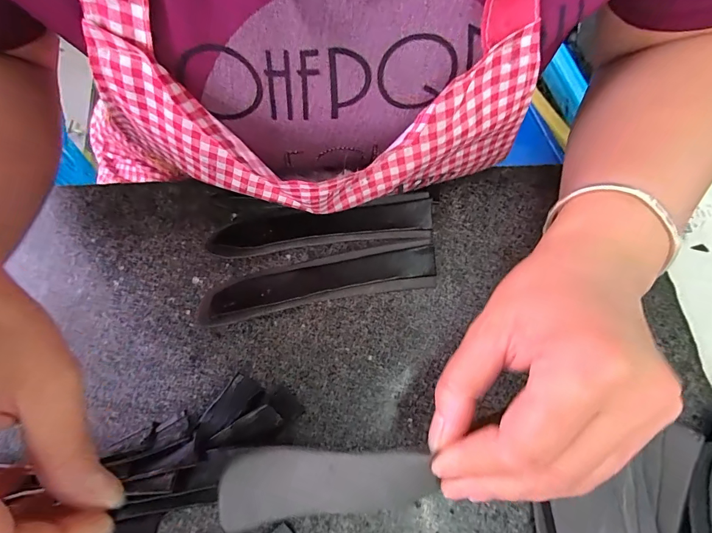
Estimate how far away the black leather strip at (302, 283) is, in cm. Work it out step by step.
Edges: (200, 304), (436, 261)
Actual size ≈ 16.8 cm
Size in the image = √((436 − 200)² + (304 − 261)²) = 240 px
Focal length ≈ 370 px
Depth = focal length × actual size ÷ size in the image = 370 × 16.8 ÷ 240 = 25.9 cm
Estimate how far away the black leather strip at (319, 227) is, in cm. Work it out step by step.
Edges: (209, 238), (431, 215)
Actual size ≈ 16.4 cm
Size in the image = √((431 − 209)² + (238 − 215)²) = 223 px
Depth = focal length × actual size ÷ size in the image = 370 × 16.4 ÷ 223 = 27.2 cm
